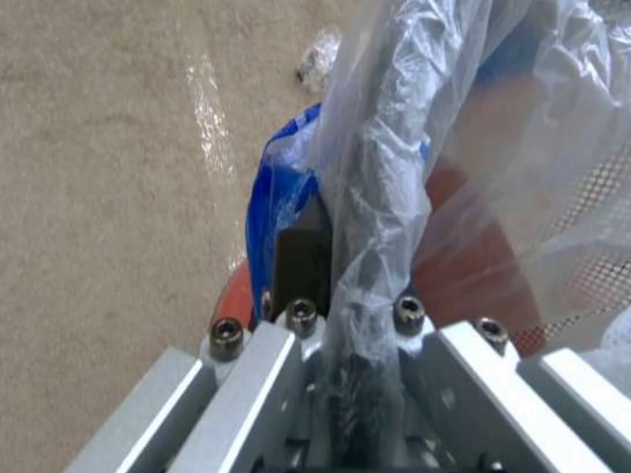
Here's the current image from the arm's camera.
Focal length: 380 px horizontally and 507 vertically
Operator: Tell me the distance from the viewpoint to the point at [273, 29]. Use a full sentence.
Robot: The camera is separated from the point at [273, 29] by 62.6 cm.
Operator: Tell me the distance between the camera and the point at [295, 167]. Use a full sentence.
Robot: The camera is separated from the point at [295, 167] by 14.9 cm.
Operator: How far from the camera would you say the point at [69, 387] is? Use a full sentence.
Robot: The point at [69, 387] has a depth from the camera of 35.7 cm.
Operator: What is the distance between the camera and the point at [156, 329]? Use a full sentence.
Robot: The z-distance from the camera to the point at [156, 329] is 40.9 cm.
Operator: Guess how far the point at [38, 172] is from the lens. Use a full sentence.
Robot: The picture puts the point at [38, 172] at a depth of 39.9 cm.
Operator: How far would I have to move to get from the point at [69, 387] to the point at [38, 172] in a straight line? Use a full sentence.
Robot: The point at [69, 387] and the point at [38, 172] sit about 18.1 cm from each other.
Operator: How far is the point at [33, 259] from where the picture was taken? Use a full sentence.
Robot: From the viewpoint of this photo, the point at [33, 259] is 37.4 cm away.
